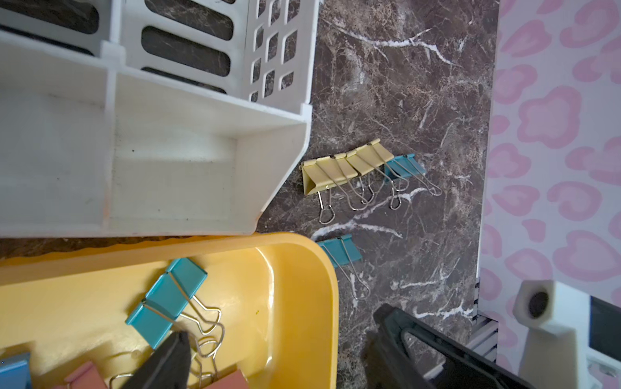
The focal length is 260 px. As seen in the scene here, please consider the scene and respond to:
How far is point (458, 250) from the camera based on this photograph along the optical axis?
432 millimetres

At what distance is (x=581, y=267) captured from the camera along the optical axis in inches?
18.79

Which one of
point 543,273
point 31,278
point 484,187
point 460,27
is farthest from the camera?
point 543,273

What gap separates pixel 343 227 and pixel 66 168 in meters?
0.225

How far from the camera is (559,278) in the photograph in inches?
19.53

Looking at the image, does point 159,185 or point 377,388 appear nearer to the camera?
point 377,388

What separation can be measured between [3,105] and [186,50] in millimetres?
102

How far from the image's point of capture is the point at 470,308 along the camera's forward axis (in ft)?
1.564

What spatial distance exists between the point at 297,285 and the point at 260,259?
0.036 m

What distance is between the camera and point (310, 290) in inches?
7.75

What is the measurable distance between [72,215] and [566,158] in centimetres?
63.6

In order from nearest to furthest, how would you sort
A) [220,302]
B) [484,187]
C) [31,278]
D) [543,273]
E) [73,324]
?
[31,278], [73,324], [220,302], [484,187], [543,273]

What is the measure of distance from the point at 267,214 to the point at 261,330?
0.092 m

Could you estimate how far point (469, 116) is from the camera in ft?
1.364

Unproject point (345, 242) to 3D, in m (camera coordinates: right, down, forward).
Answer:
(0.034, 0.047, 0.279)

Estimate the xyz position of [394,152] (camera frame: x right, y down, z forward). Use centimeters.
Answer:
(9.2, -4.4, 31.6)

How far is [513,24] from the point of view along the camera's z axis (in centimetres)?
50.8

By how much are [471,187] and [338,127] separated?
11.14 inches

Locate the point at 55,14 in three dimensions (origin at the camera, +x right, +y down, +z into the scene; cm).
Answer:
(-13.7, -9.1, 12.5)

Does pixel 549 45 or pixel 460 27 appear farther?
pixel 549 45

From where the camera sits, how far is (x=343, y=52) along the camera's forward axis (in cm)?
25.8

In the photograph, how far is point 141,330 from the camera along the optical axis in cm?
15.1

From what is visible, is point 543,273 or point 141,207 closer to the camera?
point 141,207
